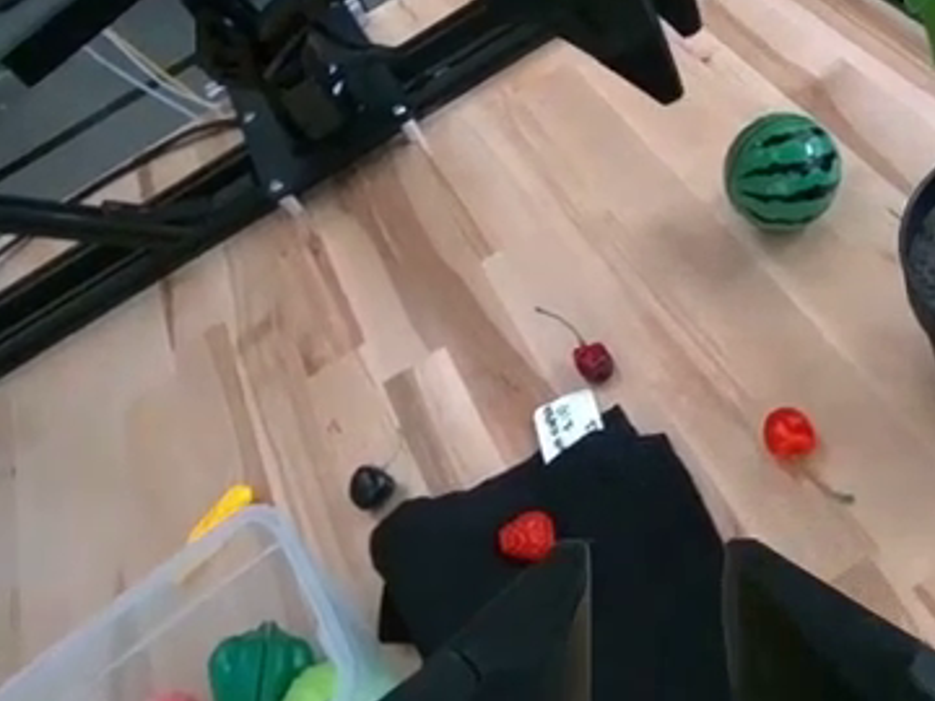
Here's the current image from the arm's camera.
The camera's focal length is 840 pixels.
Is the small watermelon broader than 4 in? Write 1 for yes and 0 for no. -> 0
If someone slid the small watermelon over to the small white tag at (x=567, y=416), would it travel up or down in the frame? -> down
The small watermelon stays where it is. Does the small white tag need to be moved left or right to reach it? -> right
